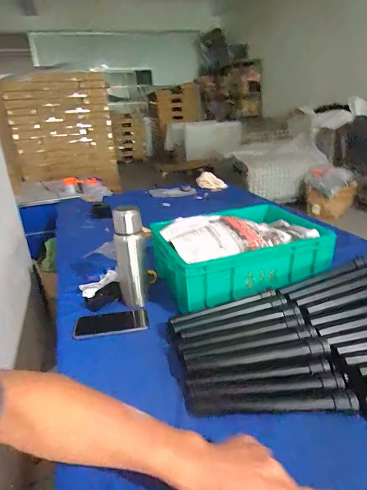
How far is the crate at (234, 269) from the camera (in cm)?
85.5
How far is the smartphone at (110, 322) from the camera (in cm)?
73.6
